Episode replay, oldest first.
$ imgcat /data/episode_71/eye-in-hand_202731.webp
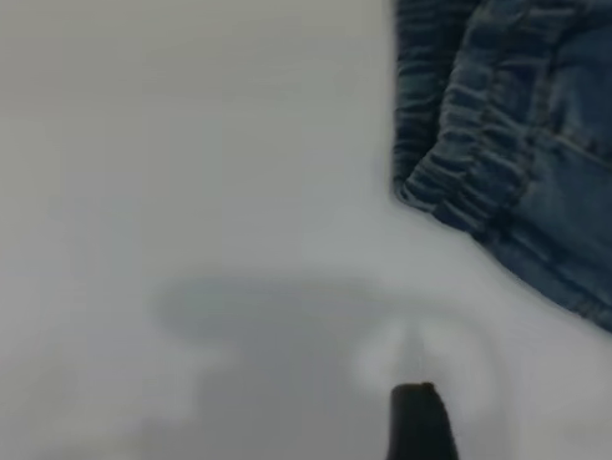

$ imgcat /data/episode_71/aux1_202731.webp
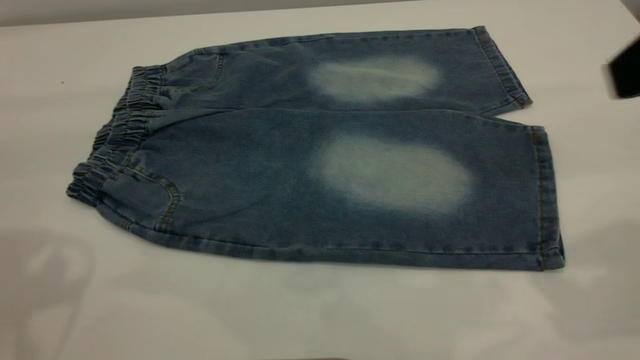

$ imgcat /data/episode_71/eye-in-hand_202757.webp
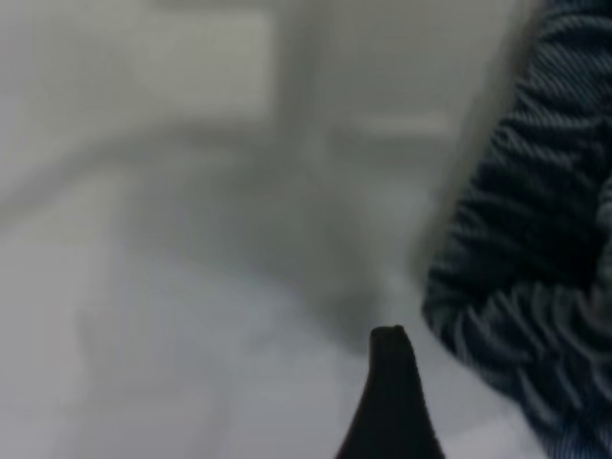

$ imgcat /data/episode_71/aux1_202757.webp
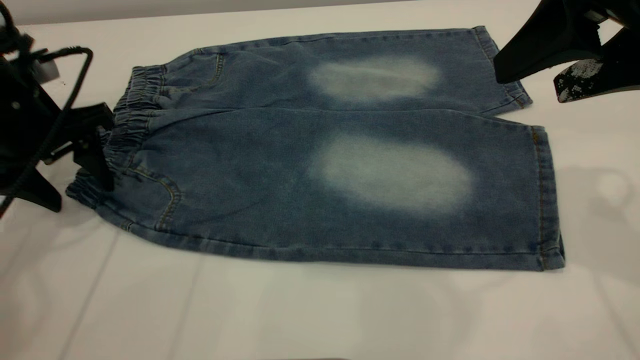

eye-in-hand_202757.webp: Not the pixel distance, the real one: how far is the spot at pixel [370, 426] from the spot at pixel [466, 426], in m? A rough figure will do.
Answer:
They're about 0.07 metres apart.
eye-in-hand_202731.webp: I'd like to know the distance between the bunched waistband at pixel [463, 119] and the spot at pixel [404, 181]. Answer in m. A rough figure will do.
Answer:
approx 0.03 metres
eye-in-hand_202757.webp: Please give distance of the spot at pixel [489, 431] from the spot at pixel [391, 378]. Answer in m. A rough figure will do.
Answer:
Just about 0.06 metres.
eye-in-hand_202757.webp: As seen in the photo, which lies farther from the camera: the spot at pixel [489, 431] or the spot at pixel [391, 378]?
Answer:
The spot at pixel [489, 431] is further.
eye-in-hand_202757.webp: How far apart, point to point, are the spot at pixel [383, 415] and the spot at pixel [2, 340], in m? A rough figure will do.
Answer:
Around 0.09 metres.
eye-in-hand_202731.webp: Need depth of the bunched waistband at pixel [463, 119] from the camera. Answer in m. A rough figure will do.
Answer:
0.31 metres from the camera.
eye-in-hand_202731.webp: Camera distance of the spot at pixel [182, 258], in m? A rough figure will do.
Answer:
I'd say 0.33 metres.
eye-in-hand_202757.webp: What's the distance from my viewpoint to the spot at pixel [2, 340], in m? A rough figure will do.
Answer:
0.13 metres or so.
